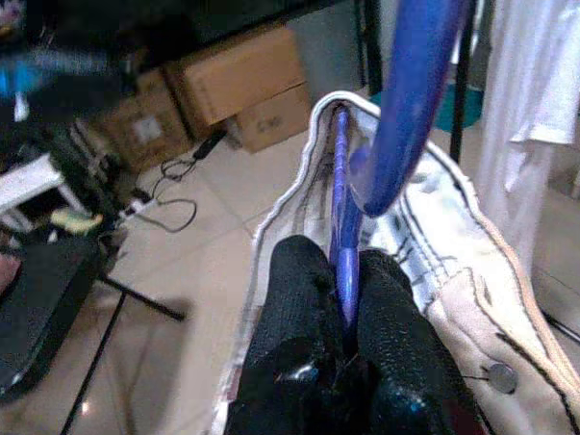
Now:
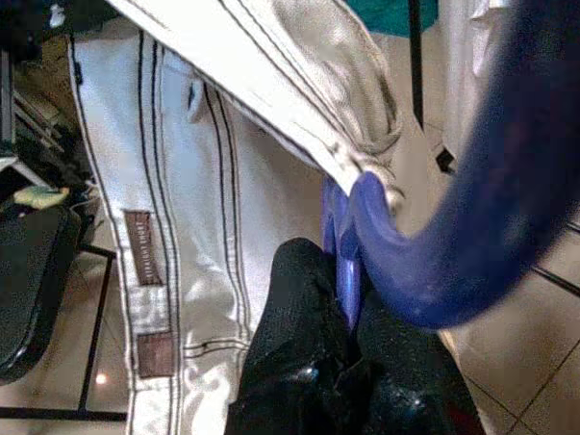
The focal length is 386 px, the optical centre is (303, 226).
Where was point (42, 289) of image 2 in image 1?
[55, 314]
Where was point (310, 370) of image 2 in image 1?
moved
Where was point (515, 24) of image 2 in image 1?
moved
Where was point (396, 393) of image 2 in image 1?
on the gripper
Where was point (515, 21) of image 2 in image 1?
moved
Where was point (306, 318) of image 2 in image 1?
on the gripper
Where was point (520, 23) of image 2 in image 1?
moved
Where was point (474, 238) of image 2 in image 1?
on the gripper
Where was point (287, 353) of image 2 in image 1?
on the gripper
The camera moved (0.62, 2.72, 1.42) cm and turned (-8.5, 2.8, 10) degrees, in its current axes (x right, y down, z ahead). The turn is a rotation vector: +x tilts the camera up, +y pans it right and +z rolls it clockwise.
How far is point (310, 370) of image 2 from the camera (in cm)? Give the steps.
Same point in image 1: it moved, so can't triangulate
Estimated depth ~ 6.0 cm
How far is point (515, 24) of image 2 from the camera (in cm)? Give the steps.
Same point in image 1: it moved, so can't triangulate
Estimated depth ~ 6.4 cm
